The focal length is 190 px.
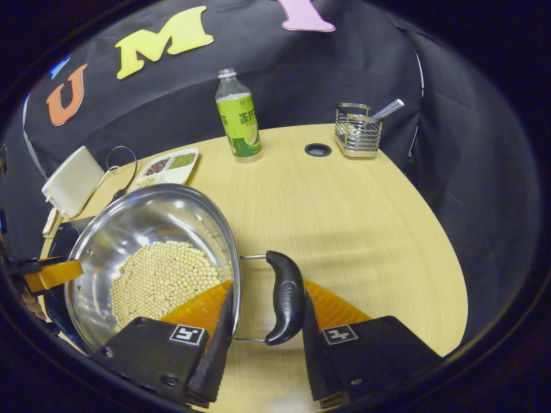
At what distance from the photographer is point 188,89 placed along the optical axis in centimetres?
43.0

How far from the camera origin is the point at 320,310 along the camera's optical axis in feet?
0.29

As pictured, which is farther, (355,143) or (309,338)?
(355,143)

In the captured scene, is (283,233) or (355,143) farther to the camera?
(355,143)

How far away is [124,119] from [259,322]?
0.78 m

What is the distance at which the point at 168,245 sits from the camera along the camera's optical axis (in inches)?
8.72

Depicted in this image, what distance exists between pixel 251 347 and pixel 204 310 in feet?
0.34

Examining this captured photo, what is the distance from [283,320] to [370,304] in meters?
0.12

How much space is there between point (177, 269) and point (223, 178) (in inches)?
8.08

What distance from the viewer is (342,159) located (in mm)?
335

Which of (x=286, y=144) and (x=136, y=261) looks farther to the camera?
(x=286, y=144)

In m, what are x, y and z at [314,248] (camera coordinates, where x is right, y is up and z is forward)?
(0.048, -0.056, 0.214)

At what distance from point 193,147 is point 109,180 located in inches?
13.57

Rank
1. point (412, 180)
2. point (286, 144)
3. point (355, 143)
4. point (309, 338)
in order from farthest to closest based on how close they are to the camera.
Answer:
1. point (412, 180)
2. point (286, 144)
3. point (355, 143)
4. point (309, 338)

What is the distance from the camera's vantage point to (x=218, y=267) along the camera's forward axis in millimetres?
195

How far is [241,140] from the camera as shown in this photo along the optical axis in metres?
0.32

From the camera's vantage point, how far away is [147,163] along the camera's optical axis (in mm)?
438

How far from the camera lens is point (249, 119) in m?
0.29

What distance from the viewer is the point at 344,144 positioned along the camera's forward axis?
1.065 ft

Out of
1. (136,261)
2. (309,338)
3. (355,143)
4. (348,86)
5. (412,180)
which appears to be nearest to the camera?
(309,338)

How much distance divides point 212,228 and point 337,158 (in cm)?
27.8

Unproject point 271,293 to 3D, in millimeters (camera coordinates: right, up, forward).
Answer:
(-3, -107, 179)

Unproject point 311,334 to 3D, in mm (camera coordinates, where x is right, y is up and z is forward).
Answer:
(20, -71, 70)
